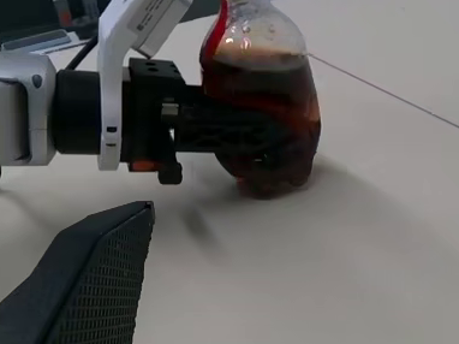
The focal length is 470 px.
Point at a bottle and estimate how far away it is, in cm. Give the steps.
Pixel: (255, 67)
Edges: (204, 83), (307, 62)
Size in pixels = sqrt((307 - 204)**2 + (83 - 62)**2) = 105 px
True size ~ 6.7 cm
Distance from the camera = focal length * true size / size in pixels = 470 * 6.7 / 105 = 30.0 cm
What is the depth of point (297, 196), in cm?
34.0
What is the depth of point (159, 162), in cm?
29.1
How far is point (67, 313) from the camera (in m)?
0.062
